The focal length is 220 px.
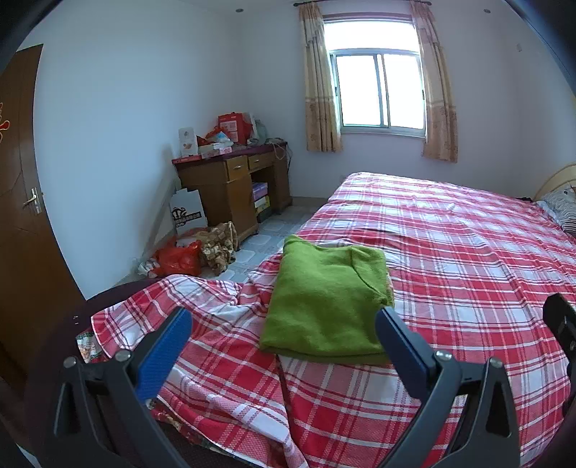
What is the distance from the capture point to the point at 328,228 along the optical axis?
639 millimetres

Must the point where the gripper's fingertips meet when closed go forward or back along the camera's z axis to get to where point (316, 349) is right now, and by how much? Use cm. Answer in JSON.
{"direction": "forward", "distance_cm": 15.0}

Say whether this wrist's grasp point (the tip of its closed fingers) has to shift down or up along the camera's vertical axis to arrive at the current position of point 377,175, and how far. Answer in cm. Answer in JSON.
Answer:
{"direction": "up", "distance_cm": 49.4}

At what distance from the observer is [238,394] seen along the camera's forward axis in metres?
0.228

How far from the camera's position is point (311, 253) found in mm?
457

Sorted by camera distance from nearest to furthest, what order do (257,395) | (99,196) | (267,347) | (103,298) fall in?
(257,395) < (267,347) < (103,298) < (99,196)

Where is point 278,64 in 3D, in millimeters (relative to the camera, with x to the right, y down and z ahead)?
(-19, -2019, 1859)

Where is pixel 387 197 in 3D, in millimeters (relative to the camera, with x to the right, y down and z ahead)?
(485, -216, 897)

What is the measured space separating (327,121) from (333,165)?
1.555 feet

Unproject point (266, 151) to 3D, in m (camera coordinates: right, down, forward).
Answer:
(-0.133, -0.873, 1.913)

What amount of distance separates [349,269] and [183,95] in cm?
202.2

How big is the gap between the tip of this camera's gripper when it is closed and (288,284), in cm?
22.9

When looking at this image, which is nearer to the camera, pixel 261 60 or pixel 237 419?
pixel 237 419

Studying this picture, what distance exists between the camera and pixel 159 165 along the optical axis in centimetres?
148.7

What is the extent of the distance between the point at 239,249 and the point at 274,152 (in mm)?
1027

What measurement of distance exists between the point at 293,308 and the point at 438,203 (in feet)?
2.872

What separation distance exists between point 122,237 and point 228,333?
1.454 meters

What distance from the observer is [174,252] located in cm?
147.3

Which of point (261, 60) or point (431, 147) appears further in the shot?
point (261, 60)

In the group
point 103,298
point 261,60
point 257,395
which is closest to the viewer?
point 257,395

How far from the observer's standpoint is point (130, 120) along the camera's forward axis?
3.732 feet

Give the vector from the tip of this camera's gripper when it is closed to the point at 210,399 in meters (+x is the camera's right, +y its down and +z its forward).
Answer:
(-0.084, 0.150, 0.077)

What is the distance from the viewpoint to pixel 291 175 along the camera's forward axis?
95.06 inches

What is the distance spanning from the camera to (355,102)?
1.816 metres

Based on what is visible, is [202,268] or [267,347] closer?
[267,347]

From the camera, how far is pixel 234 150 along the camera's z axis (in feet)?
5.006

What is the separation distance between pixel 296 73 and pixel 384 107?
3.276 feet
